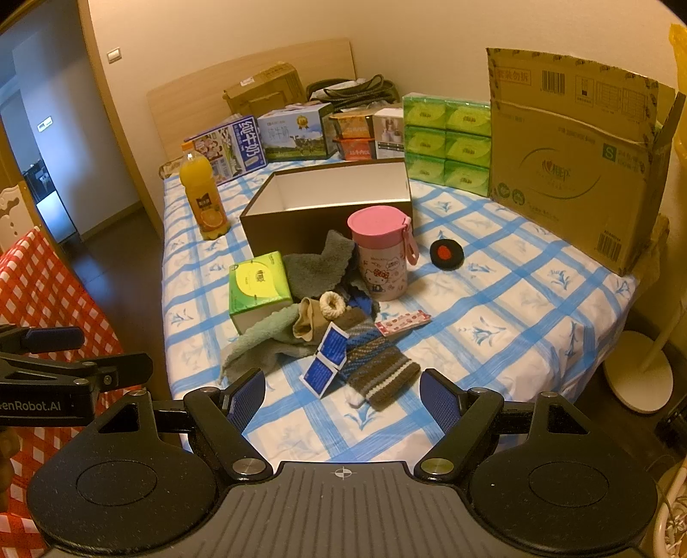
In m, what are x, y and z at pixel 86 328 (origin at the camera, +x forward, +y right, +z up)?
(0.731, -0.765, -0.093)

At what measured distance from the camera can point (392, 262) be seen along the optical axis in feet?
1.633

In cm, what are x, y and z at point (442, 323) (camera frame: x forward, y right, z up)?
(48.9, 15.9, -4.2)

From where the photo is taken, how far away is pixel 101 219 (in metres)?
2.454

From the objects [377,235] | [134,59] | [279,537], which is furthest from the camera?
[134,59]

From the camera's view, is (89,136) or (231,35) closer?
(231,35)

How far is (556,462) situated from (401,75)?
6.373 feet

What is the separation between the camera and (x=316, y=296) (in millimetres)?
500

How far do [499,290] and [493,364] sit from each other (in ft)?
0.528

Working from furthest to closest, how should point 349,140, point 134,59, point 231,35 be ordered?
point 231,35
point 134,59
point 349,140

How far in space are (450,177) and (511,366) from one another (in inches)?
23.07

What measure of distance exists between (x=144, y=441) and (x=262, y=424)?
0.382m

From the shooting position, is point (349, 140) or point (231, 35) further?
point (231, 35)

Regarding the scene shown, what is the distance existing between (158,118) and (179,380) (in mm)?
1720

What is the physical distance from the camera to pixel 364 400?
0.413 metres

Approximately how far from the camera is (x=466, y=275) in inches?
21.99

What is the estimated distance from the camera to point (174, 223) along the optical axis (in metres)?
0.950

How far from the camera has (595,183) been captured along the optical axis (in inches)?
17.23

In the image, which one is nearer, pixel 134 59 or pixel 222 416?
pixel 222 416

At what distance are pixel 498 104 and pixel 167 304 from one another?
867mm

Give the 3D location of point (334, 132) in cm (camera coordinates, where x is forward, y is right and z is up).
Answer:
(112.8, -2.8, 63.5)

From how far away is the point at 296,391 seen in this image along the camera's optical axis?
0.441m

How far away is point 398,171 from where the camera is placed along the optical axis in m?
0.741
